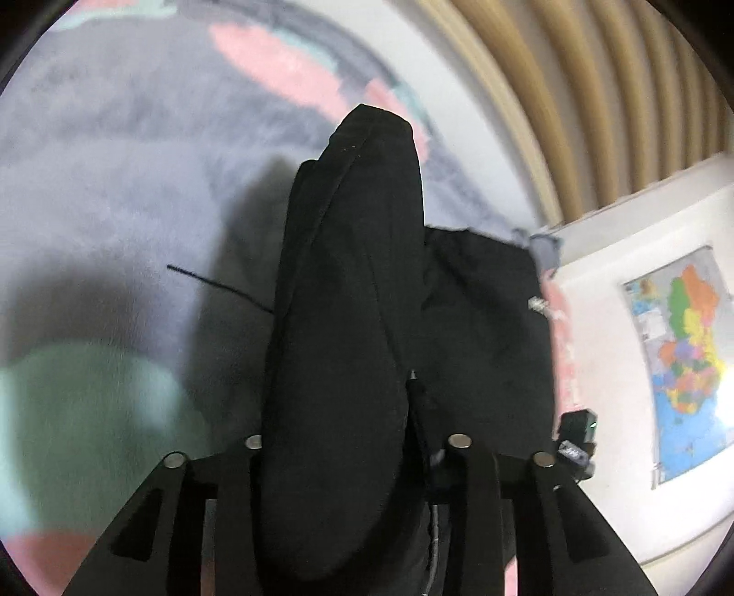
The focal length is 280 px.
the spot at pixel column 222, row 394/the spot at pixel column 369, row 481 farther from lens:
the spot at pixel column 222, row 394
the spot at pixel column 456, row 476 distance from viewpoint:
2.8 inches
the spot at pixel column 468, row 179 distance to camera:
30.6 inches
depth of the spot at pixel column 256, row 106:
7.5 inches
the spot at pixel column 468, row 179 → the spot at pixel column 369, row 481 length:
35.7 inches
distance the spot at pixel column 199, row 194 to the spot at pixel column 276, row 477:
5.9 inches
more distant of the spot at pixel column 199, row 194 / the spot at pixel column 276, row 477:
the spot at pixel column 199, row 194
